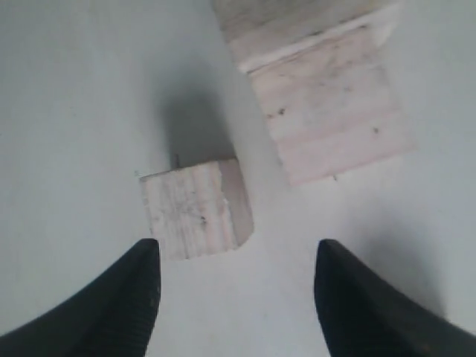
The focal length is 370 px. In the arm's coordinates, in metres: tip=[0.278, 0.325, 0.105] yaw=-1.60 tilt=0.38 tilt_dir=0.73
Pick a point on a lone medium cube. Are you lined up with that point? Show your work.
Lone medium cube: at (195, 208)
Spot straight below the gripper: (285, 201)
Error right in the image ≈ -0.043 m
Error up in the image ≈ 0.002 m
Image right, in the arm's axes = (cos(yaw), sin(yaw)) = (cos(-1.60), sin(-1.60)) = (-0.029, -1.000)
Image up, in the arm's axes = (-sin(yaw), cos(yaw)) = (1.000, -0.029)
Move = error right · image right + error up · image up = -0.043 · (-0.029, -1.000) + 0.002 · (1.000, -0.029) = (0.003, 0.043) m
Goal = tip + move = (0.278, 0.325) + (0.003, 0.043) = (0.281, 0.368) m
Length of the move = √(0.003² + 0.043²) = 0.043 m
Lined up (within 0.02 m)? 0.043 ≥ 0.02, so no
